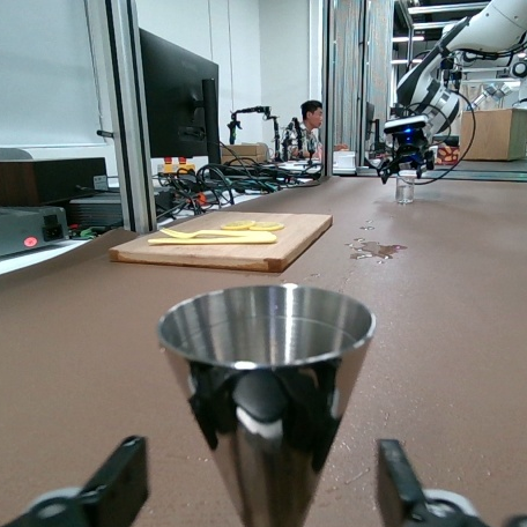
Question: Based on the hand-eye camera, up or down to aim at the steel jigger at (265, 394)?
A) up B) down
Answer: A

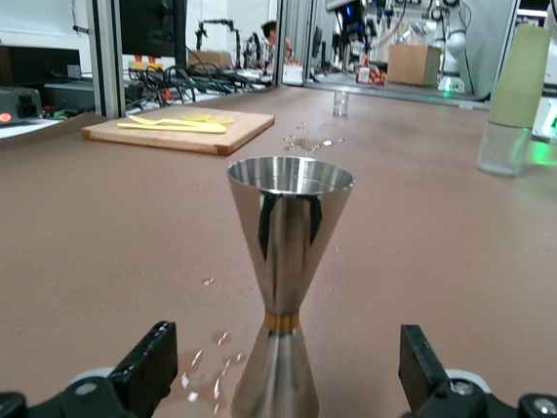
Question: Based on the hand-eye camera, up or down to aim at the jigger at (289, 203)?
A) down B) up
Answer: B

